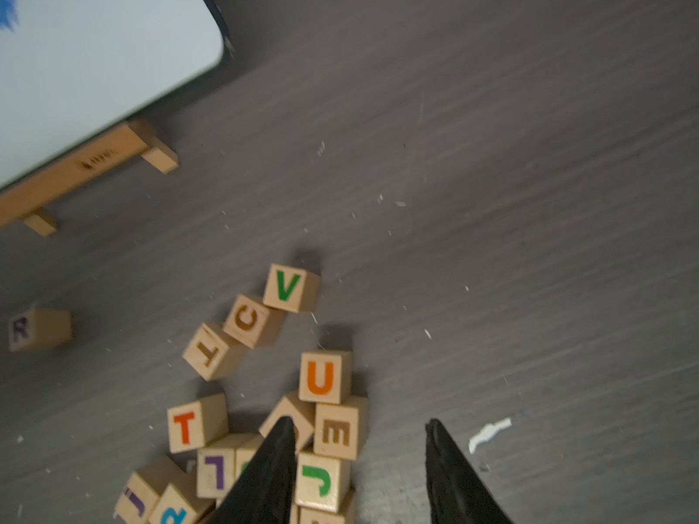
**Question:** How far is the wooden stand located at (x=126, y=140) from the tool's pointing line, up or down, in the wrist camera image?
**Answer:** Up: 6.5 cm.

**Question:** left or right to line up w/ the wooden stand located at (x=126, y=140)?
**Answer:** Left.

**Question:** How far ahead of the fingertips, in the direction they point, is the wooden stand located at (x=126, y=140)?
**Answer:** Roughly 19.3 cm.

